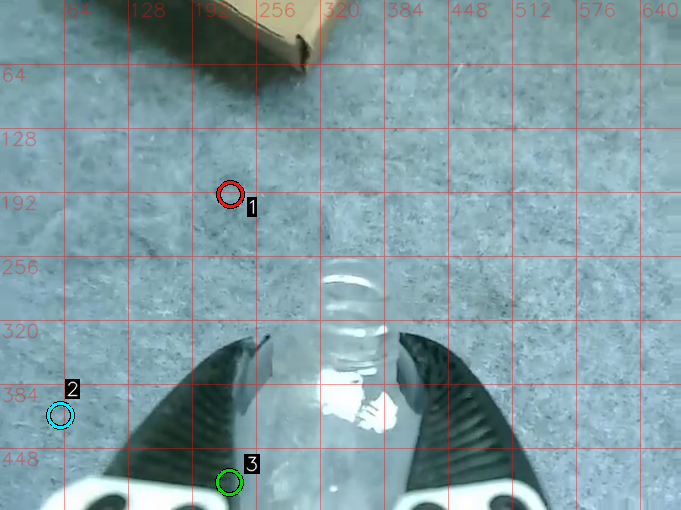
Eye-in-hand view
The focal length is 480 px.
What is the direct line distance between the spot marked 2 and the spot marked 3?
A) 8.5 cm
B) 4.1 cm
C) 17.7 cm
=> C)
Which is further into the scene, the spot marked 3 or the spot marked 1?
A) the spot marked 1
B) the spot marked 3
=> A)
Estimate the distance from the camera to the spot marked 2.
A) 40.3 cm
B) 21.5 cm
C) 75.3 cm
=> B)
